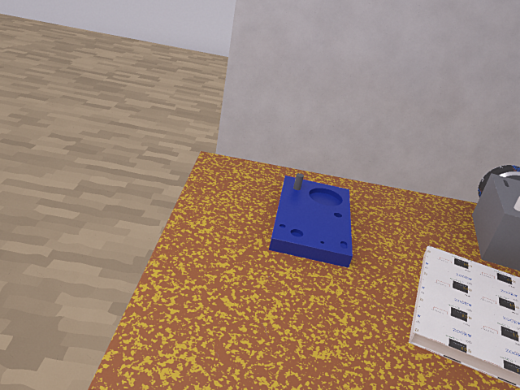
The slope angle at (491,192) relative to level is 90°.
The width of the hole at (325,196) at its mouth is 5.3 centimeters.
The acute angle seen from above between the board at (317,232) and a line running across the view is 82°.
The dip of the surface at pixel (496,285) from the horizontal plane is 0°.
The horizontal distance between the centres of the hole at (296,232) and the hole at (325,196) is 12.2 centimeters.
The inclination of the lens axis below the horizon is 29°.
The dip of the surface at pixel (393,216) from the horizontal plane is 0°.
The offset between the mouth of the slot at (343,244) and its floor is 0.3 centimeters.
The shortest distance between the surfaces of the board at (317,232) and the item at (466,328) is 8.9 centimeters.
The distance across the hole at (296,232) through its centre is 1.7 centimeters.
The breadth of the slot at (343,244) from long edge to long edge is 0.9 centimeters.
